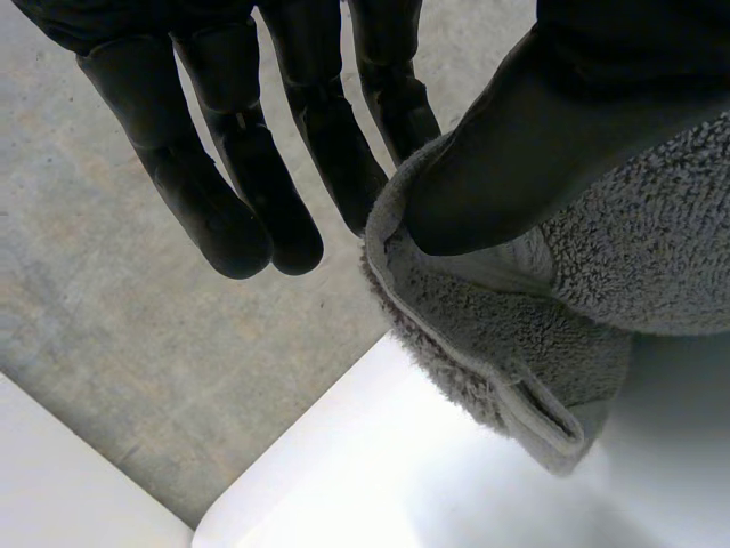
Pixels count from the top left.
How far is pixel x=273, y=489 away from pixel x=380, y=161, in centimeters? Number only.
47.1
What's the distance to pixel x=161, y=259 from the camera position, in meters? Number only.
0.611
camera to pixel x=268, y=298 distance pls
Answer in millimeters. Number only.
647
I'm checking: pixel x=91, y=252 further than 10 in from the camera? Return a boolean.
true
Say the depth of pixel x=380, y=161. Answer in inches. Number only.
26.4
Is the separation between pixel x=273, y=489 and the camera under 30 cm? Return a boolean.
false
